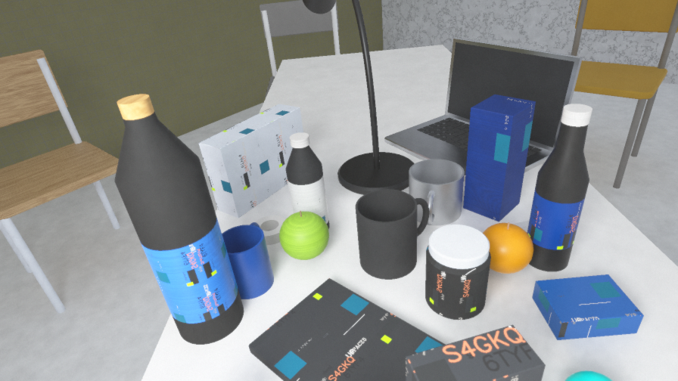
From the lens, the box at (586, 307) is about 49 cm away.
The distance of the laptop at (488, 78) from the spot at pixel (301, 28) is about 162 cm.
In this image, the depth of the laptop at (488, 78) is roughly 94 cm.
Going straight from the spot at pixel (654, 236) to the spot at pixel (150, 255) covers 187 cm.
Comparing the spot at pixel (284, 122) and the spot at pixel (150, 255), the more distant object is the spot at pixel (284, 122).
